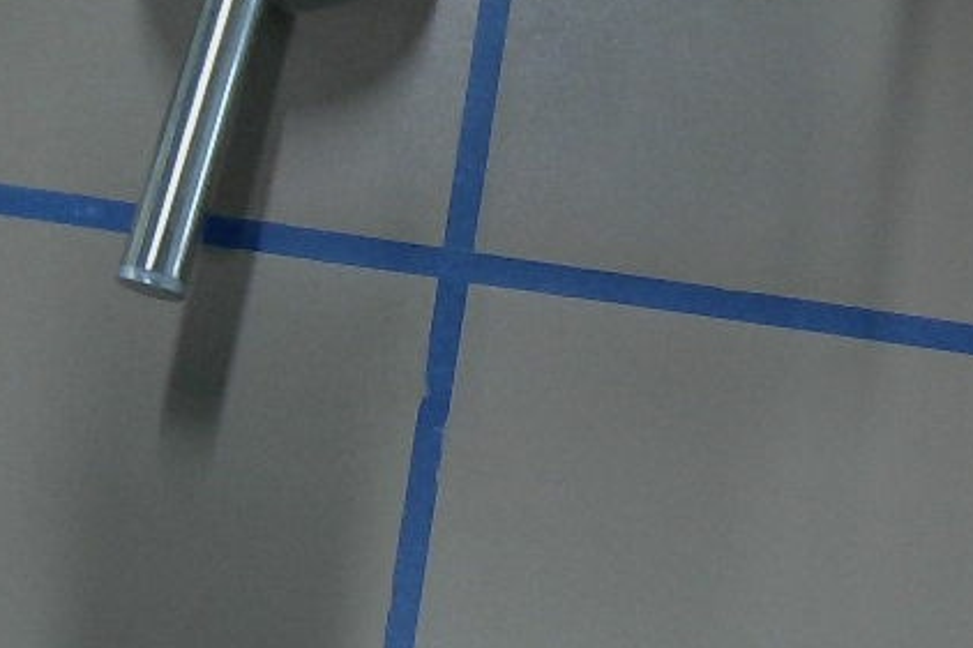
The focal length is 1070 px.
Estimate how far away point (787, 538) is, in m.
0.35
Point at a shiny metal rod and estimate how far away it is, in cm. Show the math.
Location: (169, 213)
Edge pixels: (165, 122), (222, 139)
Size in the image = √((222 - 165)² + (139 - 122)²) = 59 px
True size ≈ 1.6 cm
Distance from the camera = focal length · true size / size in the image = 1070 · 1.6 / 59 = 29.0 cm
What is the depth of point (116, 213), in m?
0.34
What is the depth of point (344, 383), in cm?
34.5
